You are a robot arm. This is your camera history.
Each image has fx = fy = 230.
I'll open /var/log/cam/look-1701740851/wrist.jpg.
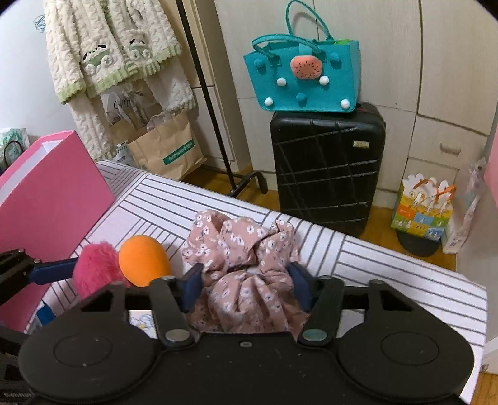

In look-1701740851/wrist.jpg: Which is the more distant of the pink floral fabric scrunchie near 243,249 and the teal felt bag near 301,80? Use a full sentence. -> Ranking the pink floral fabric scrunchie near 243,249 and the teal felt bag near 301,80 by depth, the farther comes out as the teal felt bag.
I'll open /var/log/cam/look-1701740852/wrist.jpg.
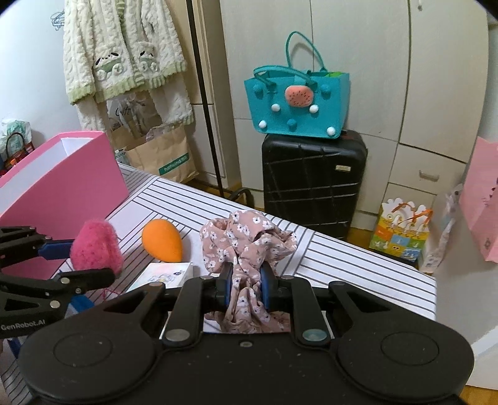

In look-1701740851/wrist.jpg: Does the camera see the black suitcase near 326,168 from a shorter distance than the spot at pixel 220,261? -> no
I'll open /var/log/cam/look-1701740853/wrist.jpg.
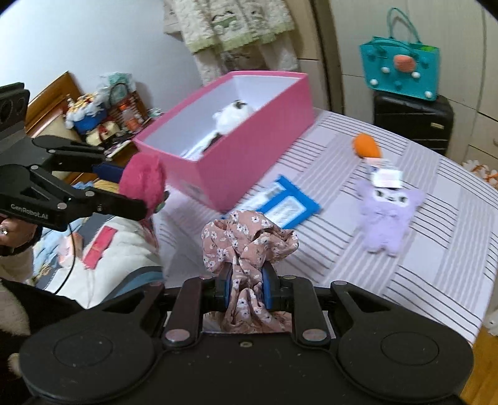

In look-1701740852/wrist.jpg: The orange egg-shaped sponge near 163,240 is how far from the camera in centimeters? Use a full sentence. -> From where the picture was taken, the orange egg-shaped sponge near 163,240 is about 20.6cm away.
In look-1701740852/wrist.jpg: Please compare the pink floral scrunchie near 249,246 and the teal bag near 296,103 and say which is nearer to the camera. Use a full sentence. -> Of the pink floral scrunchie near 249,246 and the teal bag near 296,103, the lower depth value goes to the pink floral scrunchie.
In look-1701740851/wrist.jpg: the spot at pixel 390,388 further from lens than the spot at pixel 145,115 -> no
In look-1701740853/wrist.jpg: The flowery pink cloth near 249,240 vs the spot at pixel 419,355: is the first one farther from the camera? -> yes
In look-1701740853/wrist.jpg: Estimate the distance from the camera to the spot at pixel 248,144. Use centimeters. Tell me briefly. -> The depth of the spot at pixel 248,144 is 31.2cm.
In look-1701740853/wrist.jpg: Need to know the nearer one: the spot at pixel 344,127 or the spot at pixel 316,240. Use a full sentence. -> Between the spot at pixel 344,127 and the spot at pixel 316,240, the one closer to the camera is the spot at pixel 316,240.
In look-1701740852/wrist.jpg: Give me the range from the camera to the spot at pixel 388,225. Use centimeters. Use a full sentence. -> The range from the camera to the spot at pixel 388,225 is 82.2cm.
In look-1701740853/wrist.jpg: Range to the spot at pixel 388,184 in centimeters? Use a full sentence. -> The spot at pixel 388,184 has a depth from the camera of 24.5cm.
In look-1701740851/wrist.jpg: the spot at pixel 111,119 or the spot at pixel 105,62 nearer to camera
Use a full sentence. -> From the camera's viewpoint, the closer of the spot at pixel 111,119 and the spot at pixel 105,62 is the spot at pixel 105,62.
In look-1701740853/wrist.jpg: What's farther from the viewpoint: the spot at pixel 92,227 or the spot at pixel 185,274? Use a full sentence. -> Seen from the camera, of the spot at pixel 92,227 and the spot at pixel 185,274 the further one is the spot at pixel 92,227.
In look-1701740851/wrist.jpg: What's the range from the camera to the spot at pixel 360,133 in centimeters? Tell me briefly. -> The spot at pixel 360,133 is at a depth of 54.0cm.
